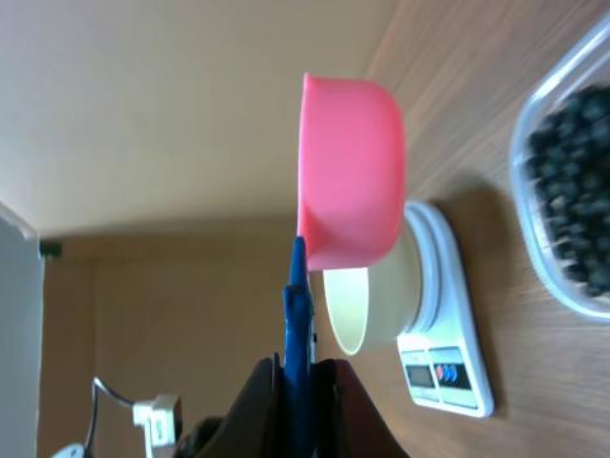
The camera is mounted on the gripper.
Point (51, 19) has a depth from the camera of 19.8 inches.
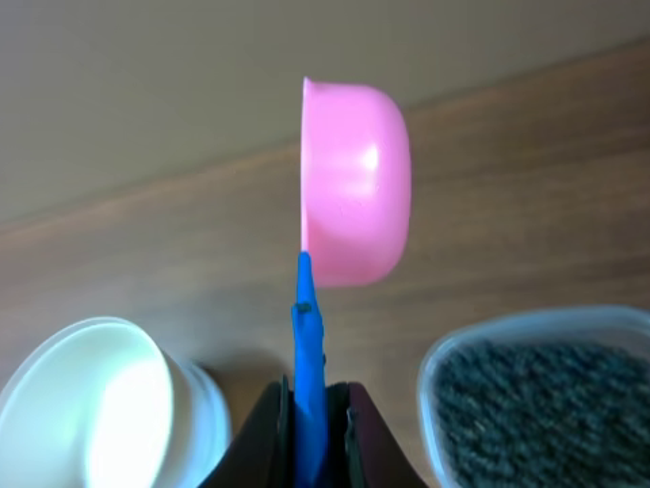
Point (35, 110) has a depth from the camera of 18.8 inches.
